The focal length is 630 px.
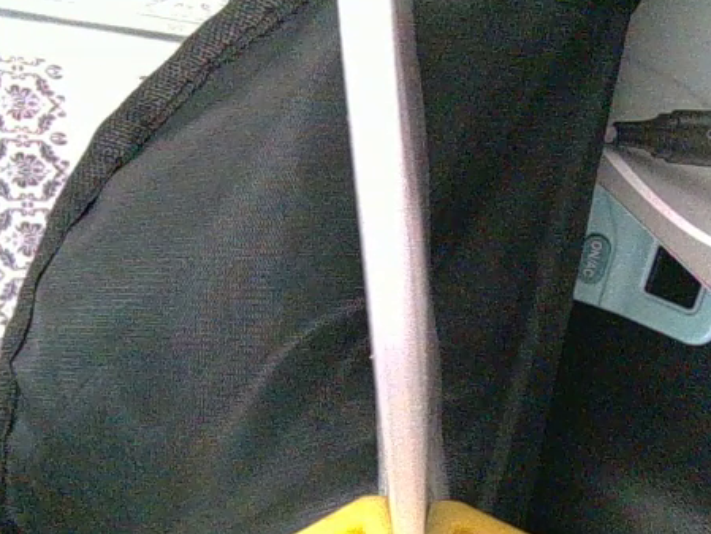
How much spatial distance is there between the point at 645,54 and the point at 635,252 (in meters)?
0.068

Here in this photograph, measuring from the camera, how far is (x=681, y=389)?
0.657 feet

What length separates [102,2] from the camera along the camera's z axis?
56.7cm

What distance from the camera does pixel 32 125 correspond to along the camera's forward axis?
576mm

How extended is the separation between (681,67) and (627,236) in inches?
2.57

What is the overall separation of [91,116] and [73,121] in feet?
0.051

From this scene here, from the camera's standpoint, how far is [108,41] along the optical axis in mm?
602

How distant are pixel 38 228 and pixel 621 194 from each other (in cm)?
53.3

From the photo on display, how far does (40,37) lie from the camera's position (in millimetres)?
577

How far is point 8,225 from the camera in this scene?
1.843ft

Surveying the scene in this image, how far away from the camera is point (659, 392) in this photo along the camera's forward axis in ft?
0.680

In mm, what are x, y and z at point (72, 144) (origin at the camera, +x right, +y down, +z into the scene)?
(-254, -109, 589)

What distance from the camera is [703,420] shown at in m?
0.194

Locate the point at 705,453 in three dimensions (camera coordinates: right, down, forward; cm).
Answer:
(11.7, 6.2, 19.4)

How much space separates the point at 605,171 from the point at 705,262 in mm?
39

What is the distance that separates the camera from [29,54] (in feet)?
1.895

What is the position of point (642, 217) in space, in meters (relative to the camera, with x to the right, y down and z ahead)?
(0.079, -0.014, 0.167)
